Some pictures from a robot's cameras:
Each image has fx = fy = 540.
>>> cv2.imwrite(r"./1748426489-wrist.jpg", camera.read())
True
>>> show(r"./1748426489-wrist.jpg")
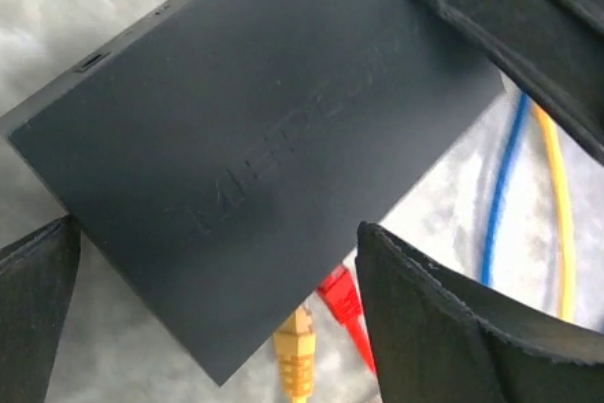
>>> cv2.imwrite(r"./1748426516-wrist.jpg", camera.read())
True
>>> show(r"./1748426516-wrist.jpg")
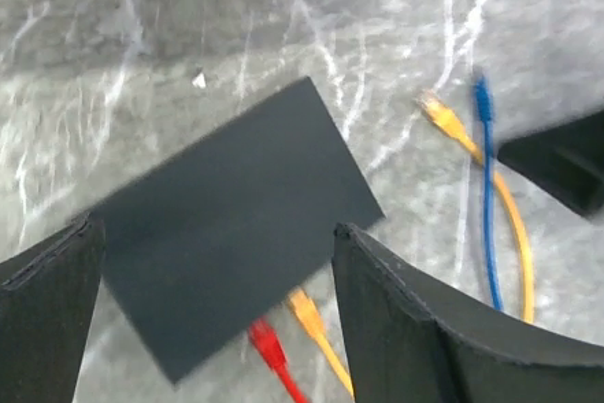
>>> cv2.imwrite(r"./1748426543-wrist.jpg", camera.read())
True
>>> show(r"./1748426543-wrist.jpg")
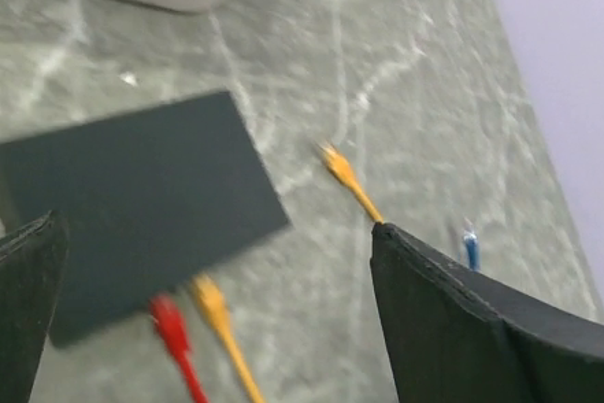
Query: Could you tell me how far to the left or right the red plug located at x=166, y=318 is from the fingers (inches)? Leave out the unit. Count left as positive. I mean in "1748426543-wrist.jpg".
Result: 1.3
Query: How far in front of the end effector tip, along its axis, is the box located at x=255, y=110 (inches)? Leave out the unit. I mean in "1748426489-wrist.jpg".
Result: 1.1
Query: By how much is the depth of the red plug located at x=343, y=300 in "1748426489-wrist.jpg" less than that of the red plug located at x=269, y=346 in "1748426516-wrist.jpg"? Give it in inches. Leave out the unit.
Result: 3.8
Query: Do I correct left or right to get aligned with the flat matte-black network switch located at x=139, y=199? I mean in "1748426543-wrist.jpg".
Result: left
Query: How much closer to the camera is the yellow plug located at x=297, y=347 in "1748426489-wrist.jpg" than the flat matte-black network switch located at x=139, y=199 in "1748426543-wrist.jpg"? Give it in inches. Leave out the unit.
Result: 3.7
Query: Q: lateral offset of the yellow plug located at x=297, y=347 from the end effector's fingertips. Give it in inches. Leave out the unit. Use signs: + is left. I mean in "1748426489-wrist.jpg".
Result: -1.1
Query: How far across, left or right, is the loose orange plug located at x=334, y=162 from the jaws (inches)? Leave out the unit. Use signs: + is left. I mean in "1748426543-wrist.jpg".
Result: -3.1
